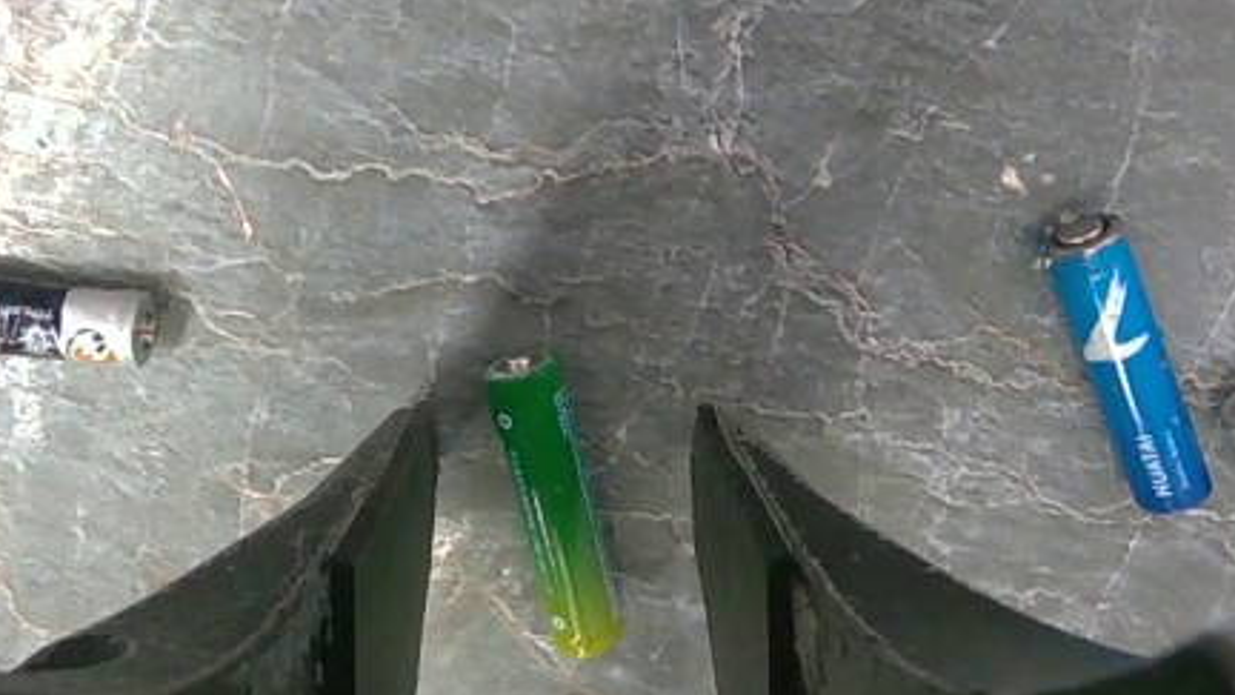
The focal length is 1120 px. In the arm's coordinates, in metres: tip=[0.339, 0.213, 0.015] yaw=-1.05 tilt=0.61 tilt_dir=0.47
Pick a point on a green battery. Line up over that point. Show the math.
Green battery: at (527, 384)
Where the gripper would land: (558, 430)
Gap right in the image ≈ -0.004 m
Gap up in the image ≈ 0.008 m
Image right, in the arm's axes = (cos(yaw), sin(yaw)) = (cos(-1.05), sin(-1.05)) = (0.498, -0.867)
Image up, in the arm's axes = (-sin(yaw), cos(yaw)) = (0.867, 0.498)
Move = gap right × image right + gap up × image up = -0.004 × (0.498, -0.867) + 0.008 × (0.867, 0.498) = (0.005, 0.007) m
Goal = tip + move = (0.339, 0.213) + (0.005, 0.007) = (0.344, 0.220) m
Length of the move = √(0.005² + 0.007²) = 0.009 m
Lined up already (within 0.02 m)? 0.009 < 0.02, so yes
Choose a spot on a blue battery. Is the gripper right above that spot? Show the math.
Blue battery: at (1099, 278)
Where the gripper would land: (558, 430)
Gap right in the image ≈ 0.068 m
Gap up in the image ≈ 0.022 m
Image right, in the arm's axes = (cos(yaw), sin(yaw)) = (cos(-1.05), sin(-1.05)) = (0.498, -0.867)
Image up, in the arm's axes = (-sin(yaw), cos(yaw)) = (0.867, 0.498)
Move = gap right × image right + gap up × image up = 0.068 × (0.498, -0.867) + 0.022 × (0.867, 0.498) = (0.053, -0.048) m
Goal = tip + move = (0.339, 0.213) + (0.053, -0.048) = (0.392, 0.165) m
Length of the move = √(0.053² + (-0.048)²) = 0.072 m
Lined up (within 0.02 m)? 0.072 ≥ 0.02, so no
